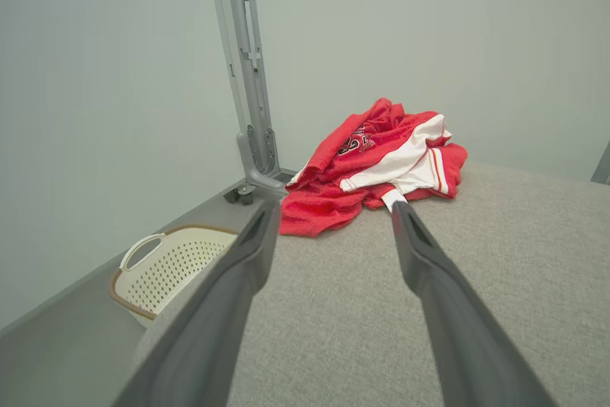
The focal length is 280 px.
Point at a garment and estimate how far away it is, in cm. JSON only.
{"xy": [388, 160], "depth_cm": 33.9}
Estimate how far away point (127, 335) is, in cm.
57.0
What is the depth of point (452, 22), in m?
0.626
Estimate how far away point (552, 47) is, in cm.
56.3
